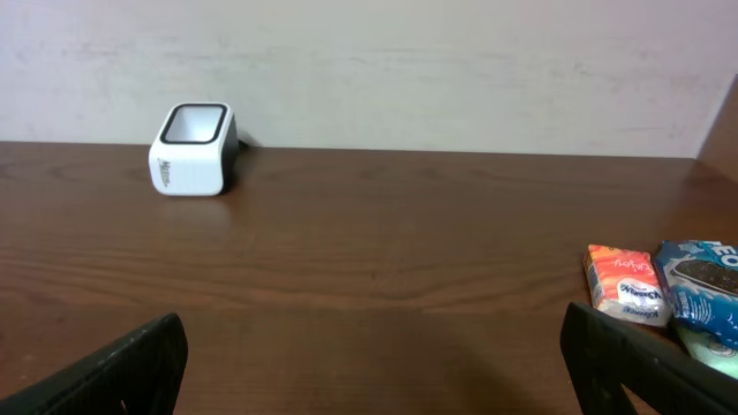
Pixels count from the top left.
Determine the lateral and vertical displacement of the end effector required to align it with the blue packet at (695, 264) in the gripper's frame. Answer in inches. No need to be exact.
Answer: The alignment correction needed for the blue packet at (695, 264) in gripper coordinates is 10 in to the right and 4 in down.
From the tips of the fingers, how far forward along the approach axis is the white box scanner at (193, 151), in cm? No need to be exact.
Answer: The white box scanner at (193, 151) is 36 cm ahead.
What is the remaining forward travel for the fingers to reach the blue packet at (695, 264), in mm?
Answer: Still 184 mm.
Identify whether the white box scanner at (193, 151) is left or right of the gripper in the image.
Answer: I'd say left.
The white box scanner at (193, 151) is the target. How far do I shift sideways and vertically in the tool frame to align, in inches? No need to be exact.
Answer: Aligning the claw with the white box scanner at (193, 151) in gripper coordinates takes 8 in to the left and 2 in down.
